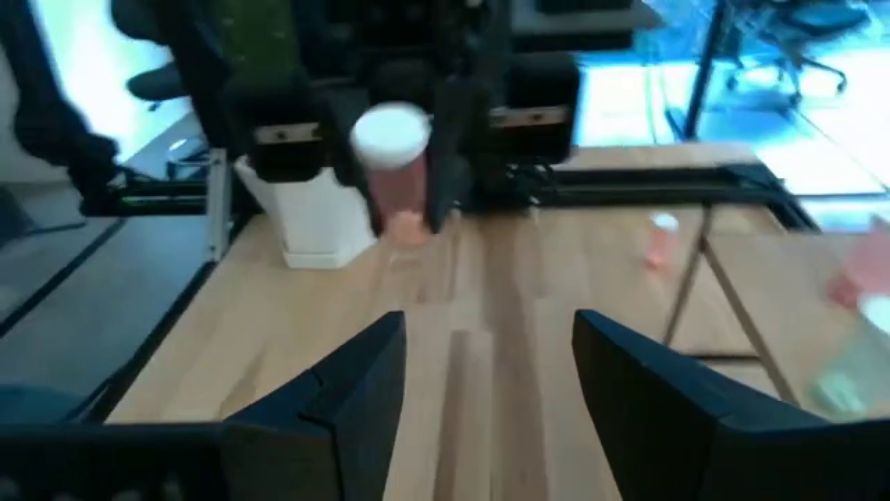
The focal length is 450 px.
* **the pink bottle at (397, 176) separation from fingertips:** 8.4 cm
